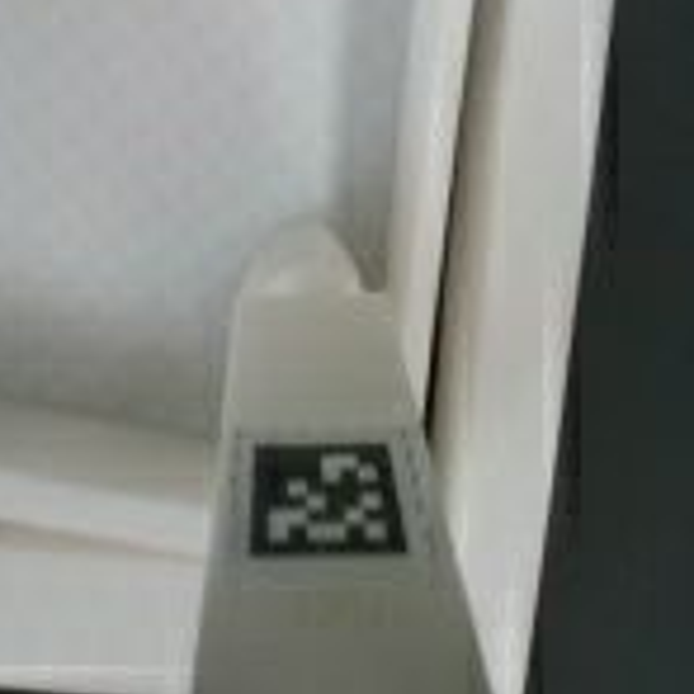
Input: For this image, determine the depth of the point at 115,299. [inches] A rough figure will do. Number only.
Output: 7
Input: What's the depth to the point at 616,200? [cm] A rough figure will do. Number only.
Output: 19
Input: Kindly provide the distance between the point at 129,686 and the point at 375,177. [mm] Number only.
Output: 89
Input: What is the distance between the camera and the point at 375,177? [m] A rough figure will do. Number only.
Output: 0.18
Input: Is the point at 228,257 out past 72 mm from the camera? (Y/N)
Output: Y
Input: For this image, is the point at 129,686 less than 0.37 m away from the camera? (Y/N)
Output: Y
